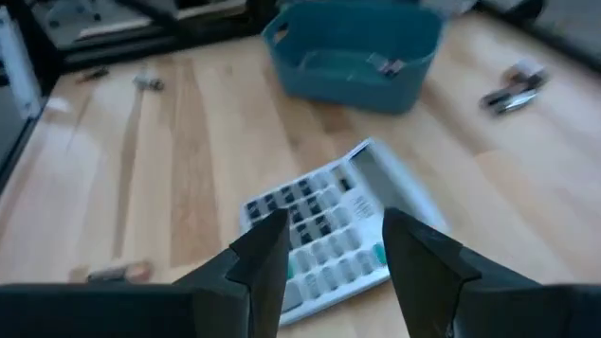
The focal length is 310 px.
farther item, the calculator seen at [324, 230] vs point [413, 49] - point [413, 49]
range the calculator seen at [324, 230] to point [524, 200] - 0.187 m
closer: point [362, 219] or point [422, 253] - point [422, 253]
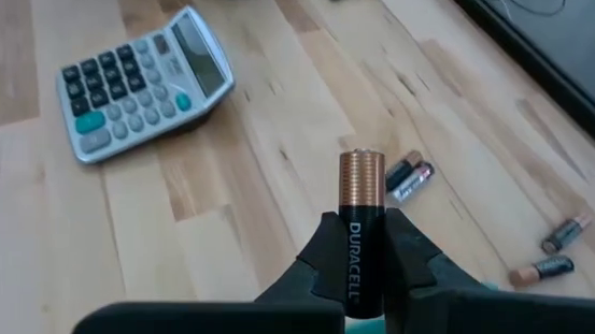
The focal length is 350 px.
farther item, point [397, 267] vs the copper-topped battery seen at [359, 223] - the copper-topped battery seen at [359, 223]
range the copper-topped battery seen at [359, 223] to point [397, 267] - 0.026 m
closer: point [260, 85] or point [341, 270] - point [341, 270]
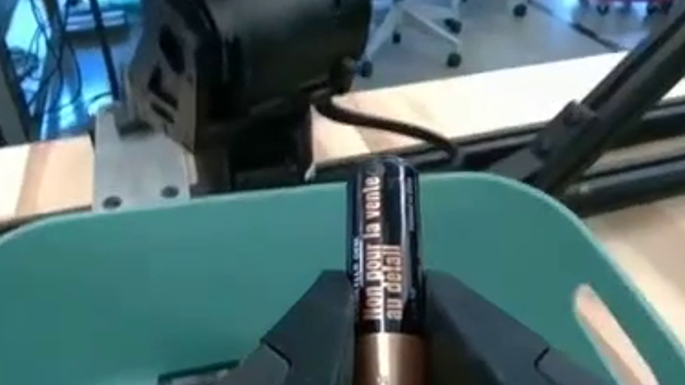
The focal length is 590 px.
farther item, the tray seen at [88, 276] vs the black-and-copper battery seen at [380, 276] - the tray
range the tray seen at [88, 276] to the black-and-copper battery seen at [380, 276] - 0.149 m
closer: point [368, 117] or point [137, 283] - point [137, 283]
